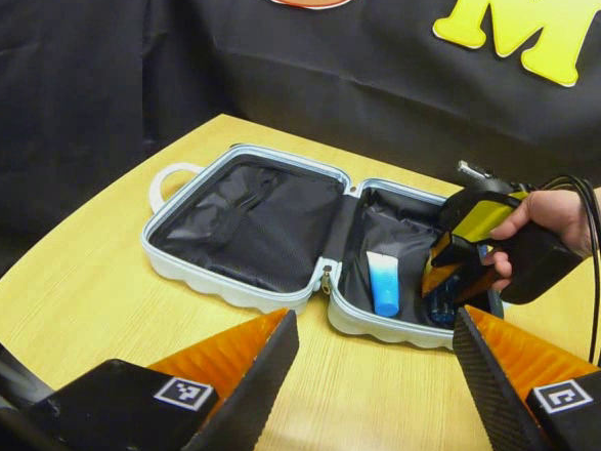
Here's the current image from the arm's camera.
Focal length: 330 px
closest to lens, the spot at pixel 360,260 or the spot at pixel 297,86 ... The spot at pixel 360,260
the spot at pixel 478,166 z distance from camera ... 660 millimeters
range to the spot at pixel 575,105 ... 475 millimeters
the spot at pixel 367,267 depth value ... 451 millimeters
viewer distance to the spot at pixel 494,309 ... 348 millimeters
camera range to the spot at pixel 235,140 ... 709 millimeters
